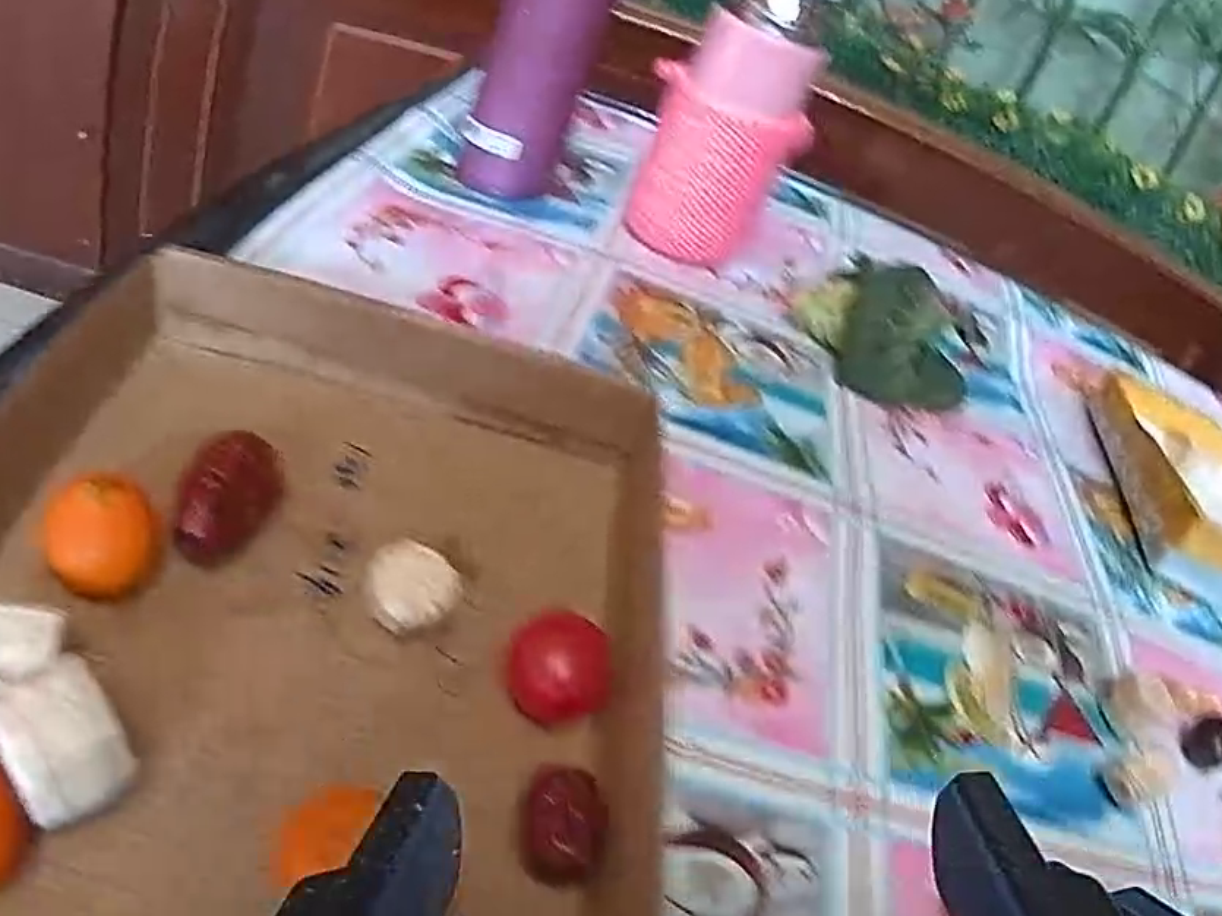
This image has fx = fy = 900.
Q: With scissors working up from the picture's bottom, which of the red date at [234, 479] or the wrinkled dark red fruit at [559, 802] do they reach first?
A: the wrinkled dark red fruit
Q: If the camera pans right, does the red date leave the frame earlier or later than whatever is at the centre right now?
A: earlier
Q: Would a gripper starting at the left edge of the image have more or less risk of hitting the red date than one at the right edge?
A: more
